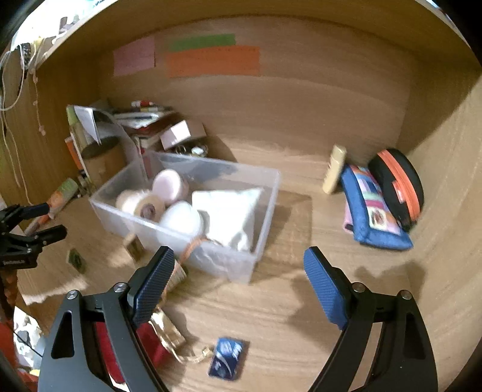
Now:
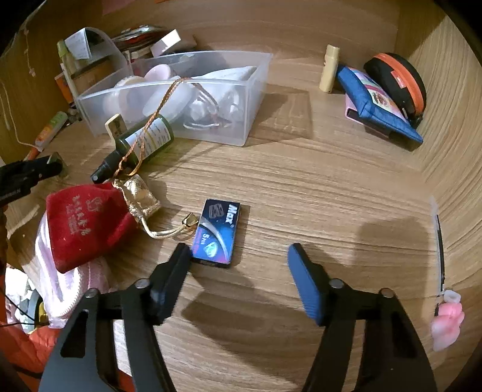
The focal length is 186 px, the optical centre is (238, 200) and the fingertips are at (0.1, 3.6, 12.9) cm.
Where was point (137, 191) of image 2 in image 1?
[164, 325]
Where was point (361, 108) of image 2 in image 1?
[357, 232]
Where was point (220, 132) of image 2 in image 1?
[229, 268]
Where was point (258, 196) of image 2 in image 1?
[257, 333]
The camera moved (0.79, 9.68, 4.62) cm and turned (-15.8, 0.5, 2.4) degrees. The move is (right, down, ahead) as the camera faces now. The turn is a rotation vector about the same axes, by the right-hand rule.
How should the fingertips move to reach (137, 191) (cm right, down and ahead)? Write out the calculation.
Same point in image 1: (164, 325)
Lens distortion: too large to triangulate
Depth ≈ 13.7 cm
Right of the camera ≈ -8.3 cm
Down from the camera ≈ -0.8 cm
From the fingertips = (right, down, depth) − fingertips = (-8.3, -0.8, 13.7) − (0.1, 3.6, 12.9) = (-8.4, -4.4, 0.8) cm
Would closing now pinch that exact spot? no
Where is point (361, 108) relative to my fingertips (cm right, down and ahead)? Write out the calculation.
Same point in image 1: (357, 232)
Lens distortion: too large to triangulate
Depth ≈ 18.1 cm
Right of the camera ≈ 16.1 cm
Down from the camera ≈ -12.1 cm
From the fingertips = (right, down, depth) − fingertips = (16.1, -12.1, 18.1) − (0.1, 3.6, 12.9) = (16.0, -15.7, 5.2) cm
Would closing now pinch that exact spot? no
